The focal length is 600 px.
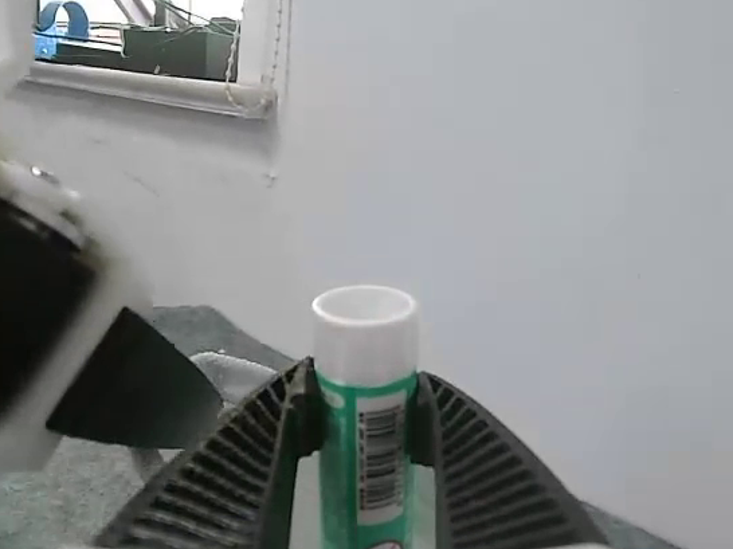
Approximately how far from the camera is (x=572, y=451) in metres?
0.483

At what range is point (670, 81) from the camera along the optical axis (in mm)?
406

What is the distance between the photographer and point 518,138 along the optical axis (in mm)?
488

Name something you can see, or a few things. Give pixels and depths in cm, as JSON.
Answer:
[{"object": "glue stick", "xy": [364, 451], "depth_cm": 12.2}]

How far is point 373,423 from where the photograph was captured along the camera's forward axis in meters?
0.120

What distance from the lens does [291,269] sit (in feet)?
2.180

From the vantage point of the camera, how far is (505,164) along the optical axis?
49.7 cm

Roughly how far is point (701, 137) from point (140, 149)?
0.688 m

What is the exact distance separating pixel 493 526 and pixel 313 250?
565 mm

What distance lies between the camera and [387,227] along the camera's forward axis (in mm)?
577

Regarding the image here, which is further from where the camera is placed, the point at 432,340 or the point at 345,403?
the point at 432,340

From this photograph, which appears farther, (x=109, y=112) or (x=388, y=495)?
(x=109, y=112)

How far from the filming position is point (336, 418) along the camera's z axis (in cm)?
12.1

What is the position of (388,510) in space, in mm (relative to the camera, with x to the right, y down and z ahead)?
(5, 49, 128)

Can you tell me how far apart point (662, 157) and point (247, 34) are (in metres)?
0.463

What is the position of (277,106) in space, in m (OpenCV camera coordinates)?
(-0.096, -0.182, 0.659)

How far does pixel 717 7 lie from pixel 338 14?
0.339 metres

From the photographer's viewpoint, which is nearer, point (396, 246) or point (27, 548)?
point (27, 548)
